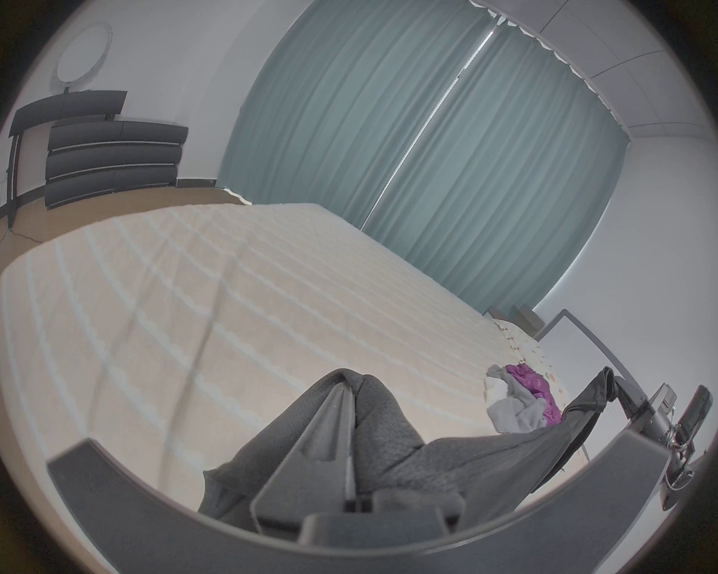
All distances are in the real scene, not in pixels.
The Euclidean distance from the point at (x=448, y=194) to the point at (x=266, y=403) measures 5.0 feet.
With the point at (x=290, y=380) set to zero depth, the point at (x=448, y=194) sits at 3.2 feet.
In the real scene, the point at (x=337, y=191) and the point at (x=290, y=380) are separated by 4.8 feet, point to point.
The point at (x=337, y=191) has a depth from the camera of 4.6 feet.
In the real scene, the point at (x=256, y=126) and the point at (x=488, y=230) are separated by 7.2 feet, point to point.
Seen from the camera, the point at (x=488, y=230) lies at a depth of 4.1 feet.
In camera coordinates, the point at (x=476, y=165) has a depth of 3.6 feet.
Between the point at (x=256, y=126) and the point at (x=266, y=403), the one closer to the camera is the point at (x=266, y=403).
